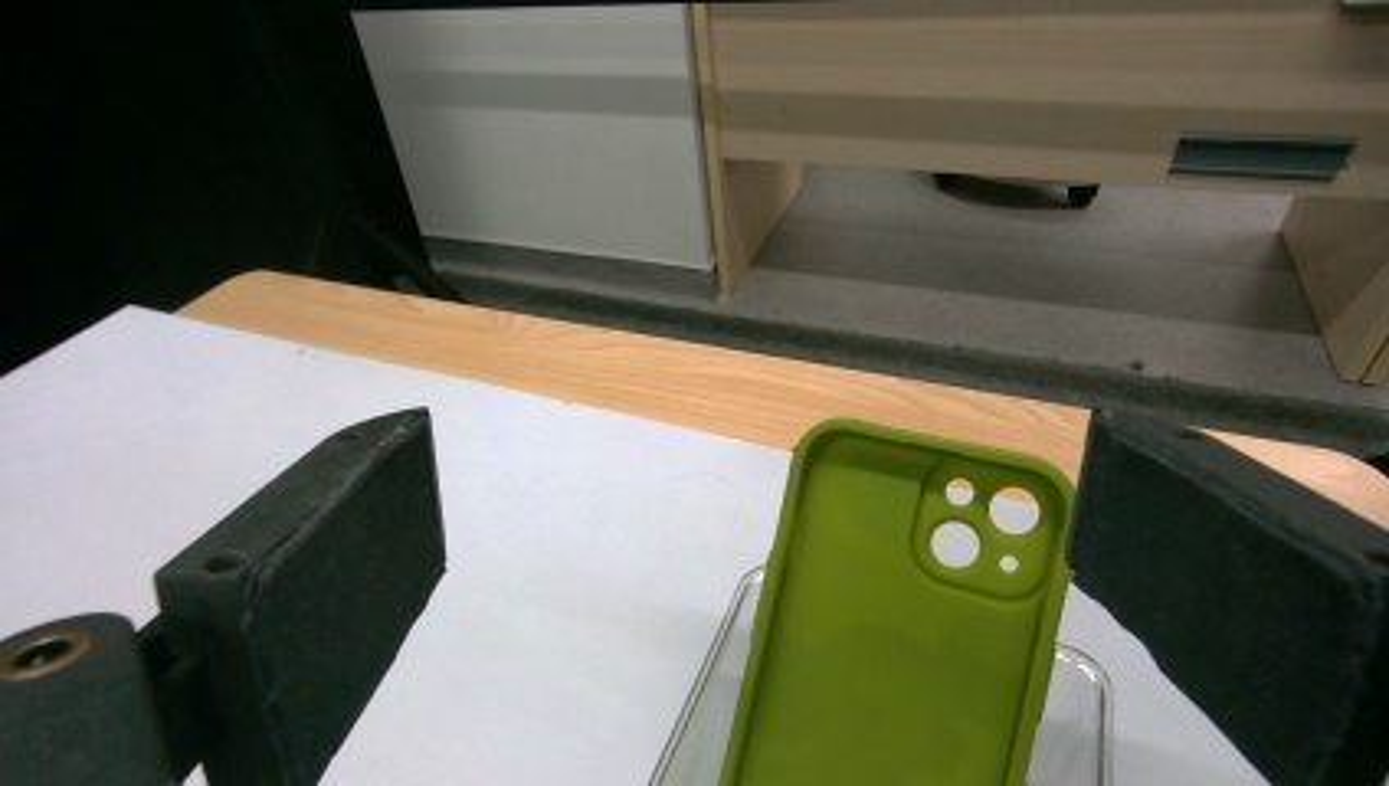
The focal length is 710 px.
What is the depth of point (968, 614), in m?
0.190
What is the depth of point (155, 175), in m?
1.247
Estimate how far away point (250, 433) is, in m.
0.410
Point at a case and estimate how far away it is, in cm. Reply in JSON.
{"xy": [892, 653], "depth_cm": 19.5}
